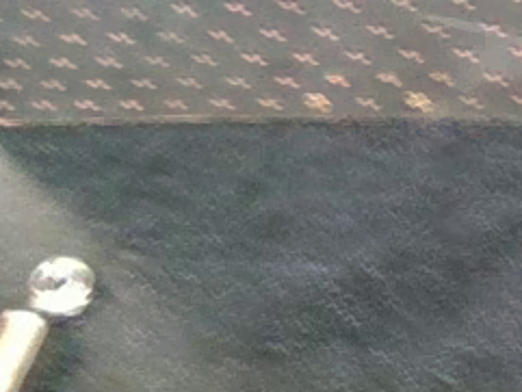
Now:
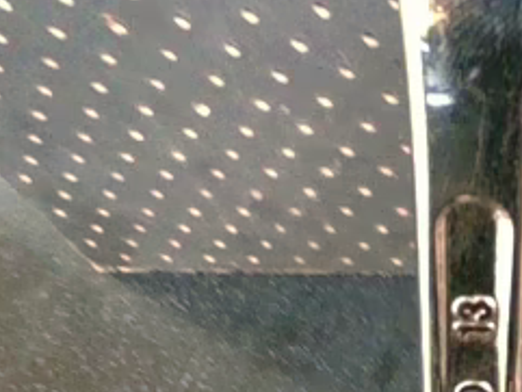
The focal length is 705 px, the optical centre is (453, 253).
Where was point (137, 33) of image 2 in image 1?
out of view
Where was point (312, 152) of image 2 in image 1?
out of view
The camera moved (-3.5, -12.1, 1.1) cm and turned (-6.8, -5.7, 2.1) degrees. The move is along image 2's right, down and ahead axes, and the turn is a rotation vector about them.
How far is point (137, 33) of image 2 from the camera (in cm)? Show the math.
Match in image 1: out of view, so can't triangulate
Depth ≈ 25.0 cm
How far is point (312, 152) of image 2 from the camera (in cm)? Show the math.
Match in image 1: out of view, so can't triangulate
Depth ≈ 28.9 cm
